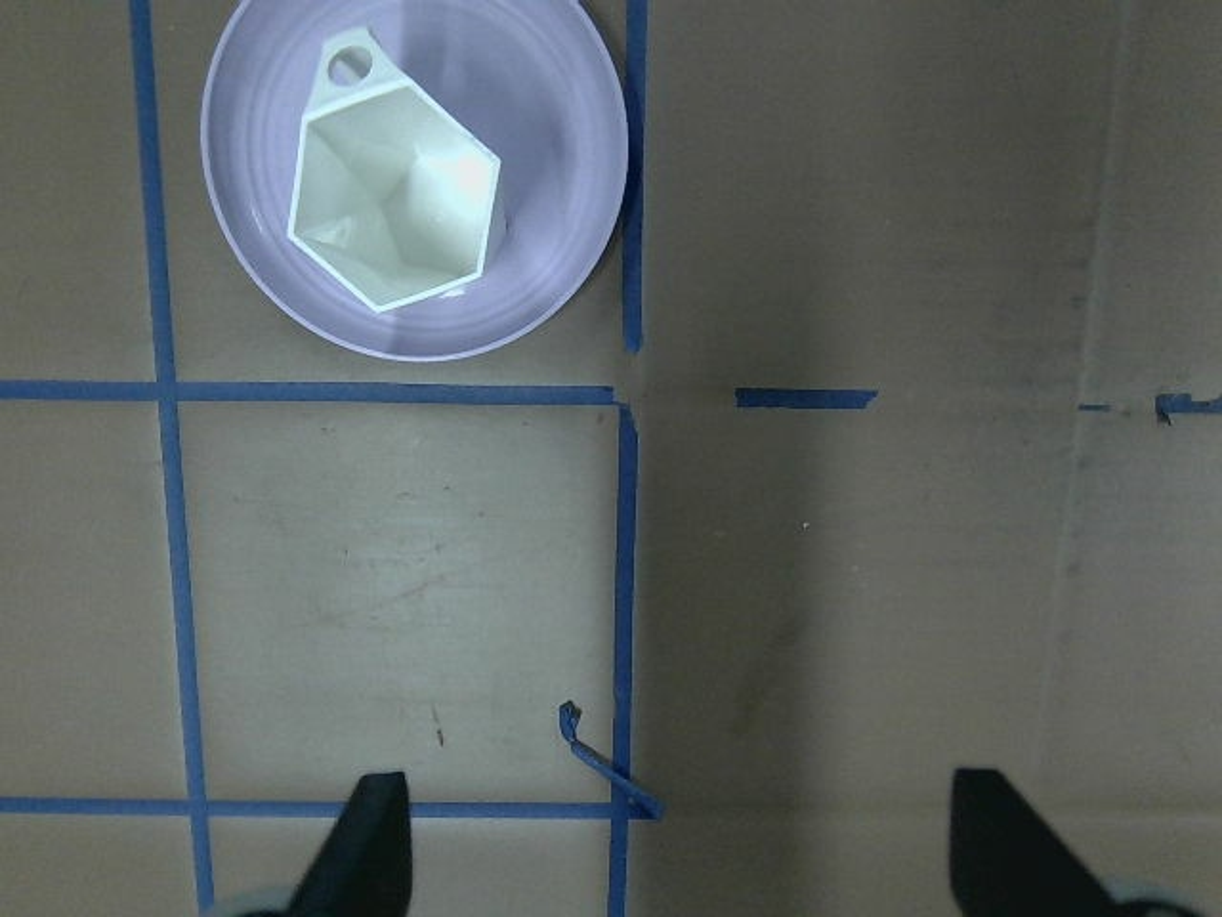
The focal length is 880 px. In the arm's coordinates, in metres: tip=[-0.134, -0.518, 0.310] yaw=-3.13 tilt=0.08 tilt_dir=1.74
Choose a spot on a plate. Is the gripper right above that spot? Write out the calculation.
Plate: pixel (556, 230)
Spot straight below the gripper: (632, 461)
Gap right in the image ~ -0.037 m
Gap up in the image ~ 0.119 m
Image right, in the arm's axes = (cos(yaw), sin(yaw)) = (cos(-3.13), sin(-3.13)) = (-1.000, -0.012)
Image up, in the arm's axes = (-sin(yaw), cos(yaw)) = (0.012, -1.000)
Move = gap right * image right + gap up * image up = -0.037 * (-1.000, -0.012) + 0.119 * (0.012, -1.000) = (0.038, -0.119) m
Target = tip + move = (-0.134, -0.518) + (0.038, -0.119) = (-0.096, -0.637) m
Length of the move = sqrt(0.038**2 + (-0.119)**2) = 0.125 m
Lined up (within 0.02 m)? 0.125 >= 0.02, so no
